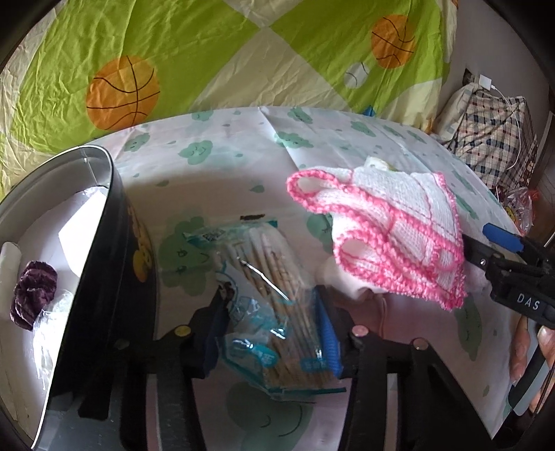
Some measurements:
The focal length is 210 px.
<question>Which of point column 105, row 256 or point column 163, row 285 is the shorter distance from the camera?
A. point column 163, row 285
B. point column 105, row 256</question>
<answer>B.</answer>
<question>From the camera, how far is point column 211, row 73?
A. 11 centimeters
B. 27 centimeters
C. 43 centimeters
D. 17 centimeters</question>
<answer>B.</answer>
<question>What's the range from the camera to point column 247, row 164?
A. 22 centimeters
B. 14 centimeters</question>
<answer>A.</answer>
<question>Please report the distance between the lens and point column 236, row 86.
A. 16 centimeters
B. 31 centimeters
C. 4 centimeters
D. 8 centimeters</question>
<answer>B.</answer>
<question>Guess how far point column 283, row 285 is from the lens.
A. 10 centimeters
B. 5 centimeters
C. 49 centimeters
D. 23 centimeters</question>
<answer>A.</answer>
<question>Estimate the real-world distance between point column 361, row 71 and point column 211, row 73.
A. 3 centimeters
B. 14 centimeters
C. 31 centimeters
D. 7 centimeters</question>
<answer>C.</answer>
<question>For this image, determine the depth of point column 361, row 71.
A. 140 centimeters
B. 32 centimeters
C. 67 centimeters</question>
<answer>B.</answer>
